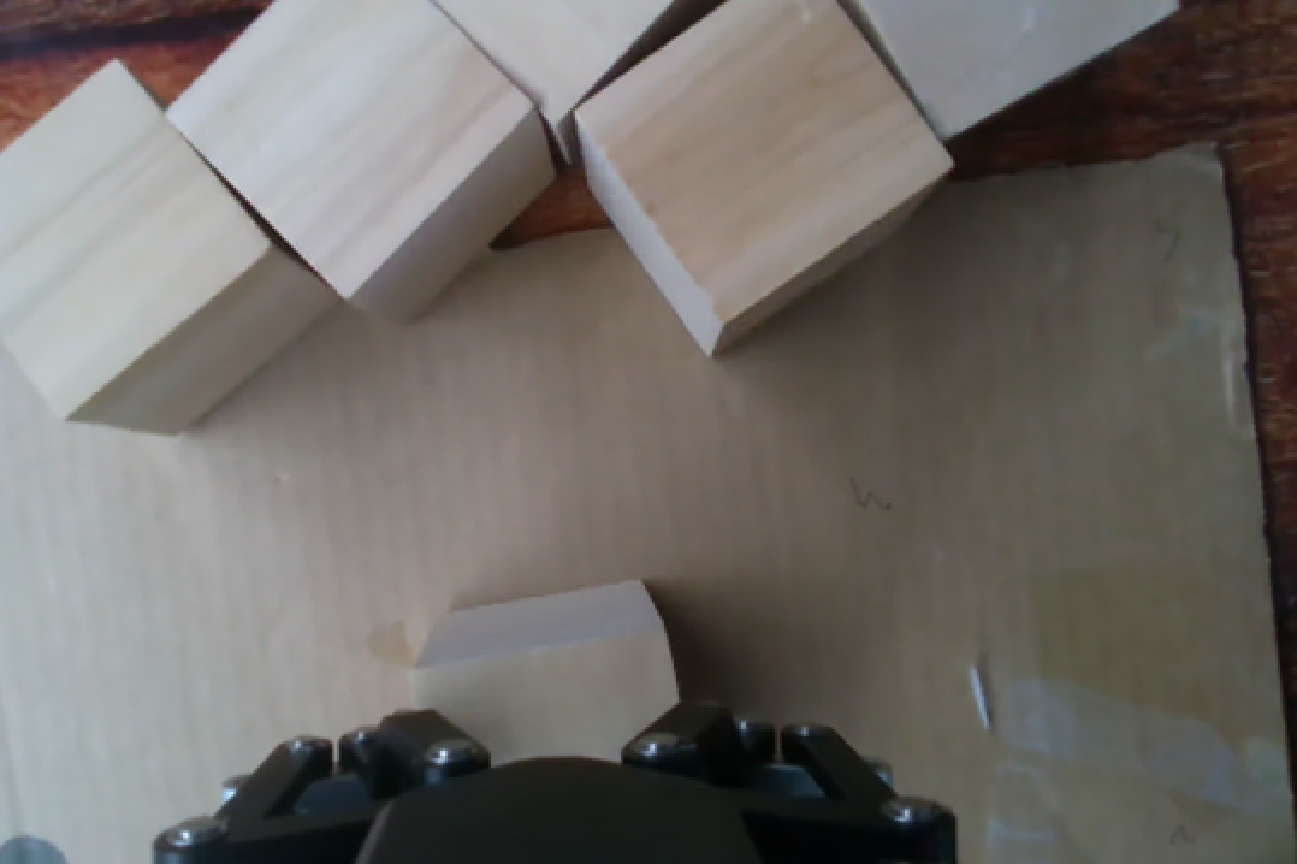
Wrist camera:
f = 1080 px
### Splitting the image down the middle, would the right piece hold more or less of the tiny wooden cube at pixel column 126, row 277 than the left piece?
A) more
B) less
B

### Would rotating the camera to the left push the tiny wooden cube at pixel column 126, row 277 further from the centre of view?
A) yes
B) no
B

